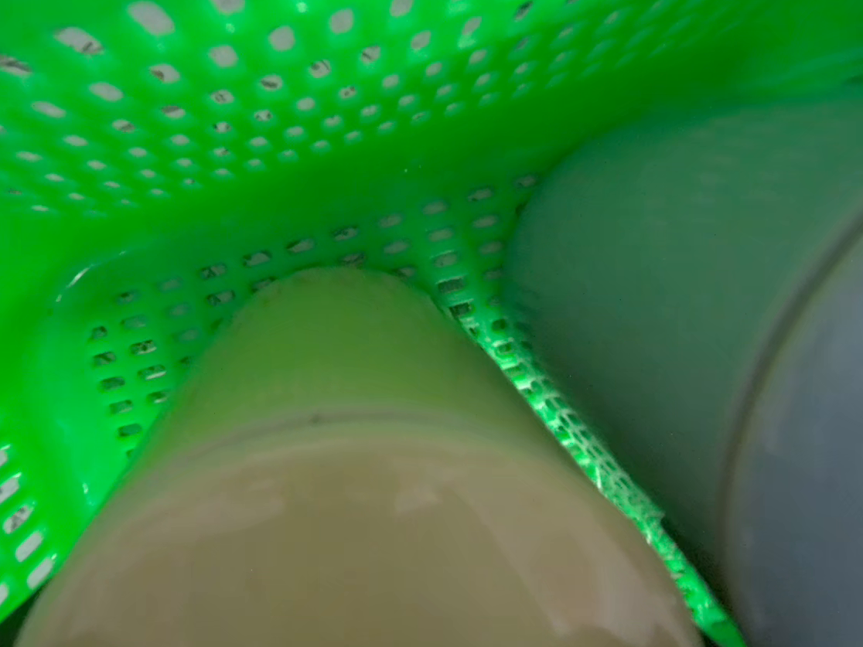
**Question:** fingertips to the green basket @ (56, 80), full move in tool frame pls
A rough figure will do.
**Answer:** 0.03 meters left, then 0.08 meters up, then 0.00 meters forward

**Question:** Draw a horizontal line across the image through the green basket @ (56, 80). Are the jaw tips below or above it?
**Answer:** below

